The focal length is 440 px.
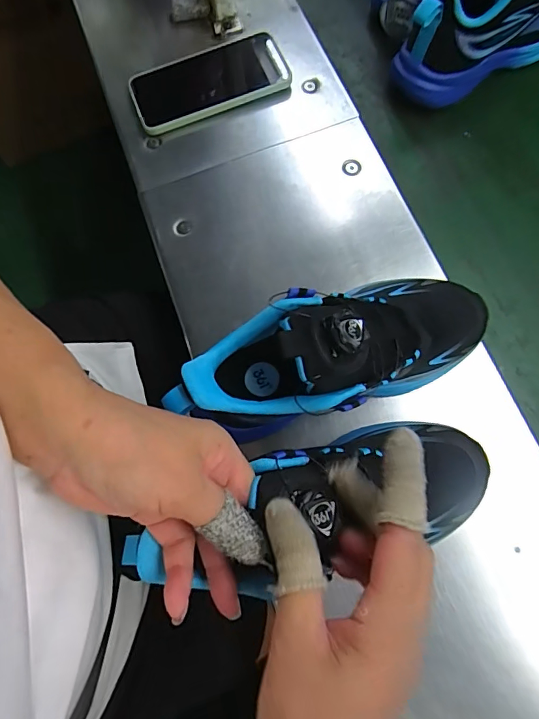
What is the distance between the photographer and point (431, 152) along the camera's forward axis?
17.79 inches

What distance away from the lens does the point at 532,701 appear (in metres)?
0.324

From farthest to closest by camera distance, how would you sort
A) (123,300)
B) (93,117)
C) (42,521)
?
(93,117) → (123,300) → (42,521)

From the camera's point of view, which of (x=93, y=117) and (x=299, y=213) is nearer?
(x=299, y=213)

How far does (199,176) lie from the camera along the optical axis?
426mm

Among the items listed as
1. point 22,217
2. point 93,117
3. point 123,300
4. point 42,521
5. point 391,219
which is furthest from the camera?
point 22,217

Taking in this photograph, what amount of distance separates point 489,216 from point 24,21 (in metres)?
1.001

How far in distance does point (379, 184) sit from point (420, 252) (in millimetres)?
81

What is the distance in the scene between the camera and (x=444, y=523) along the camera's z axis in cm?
30.5

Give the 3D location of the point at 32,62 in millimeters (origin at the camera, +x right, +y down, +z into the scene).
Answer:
(-539, -675, 940)

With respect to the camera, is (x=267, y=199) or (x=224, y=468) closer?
(x=224, y=468)

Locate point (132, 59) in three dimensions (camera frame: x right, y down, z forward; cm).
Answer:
(-15.2, -33.2, 46.0)

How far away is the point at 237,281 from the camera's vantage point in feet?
1.300

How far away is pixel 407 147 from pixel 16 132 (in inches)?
43.85

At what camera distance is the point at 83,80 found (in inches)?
39.83

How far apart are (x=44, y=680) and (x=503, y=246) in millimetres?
471

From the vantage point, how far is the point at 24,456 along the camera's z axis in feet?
0.674

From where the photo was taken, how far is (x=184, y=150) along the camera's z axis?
43.8 cm

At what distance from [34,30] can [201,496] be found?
3.645 feet

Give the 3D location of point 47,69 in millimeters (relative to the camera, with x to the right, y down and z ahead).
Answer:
(-516, -676, 965)

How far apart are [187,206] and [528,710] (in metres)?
0.471

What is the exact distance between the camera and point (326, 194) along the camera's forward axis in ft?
1.366

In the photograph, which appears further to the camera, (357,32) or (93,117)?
(93,117)
